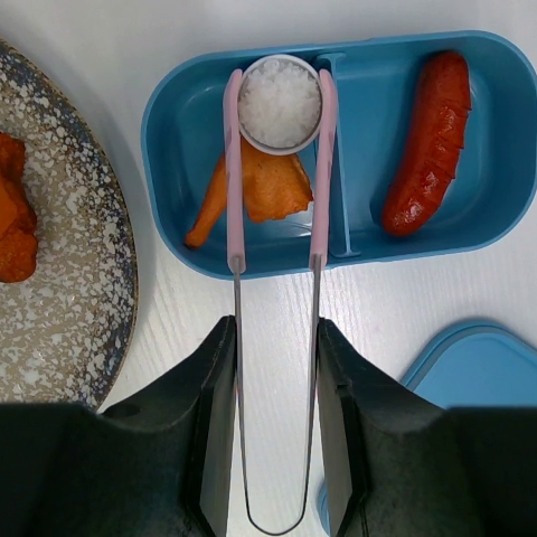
Q: Drawing a vertical divider line midway between the orange morsel and the red sausage, which side of it is the red sausage on, right or left?
A: Right.
Q: Moving the center of a region of interest from the orange morsel over to the red sausage, is the horizontal move to the right or left?
A: Right.
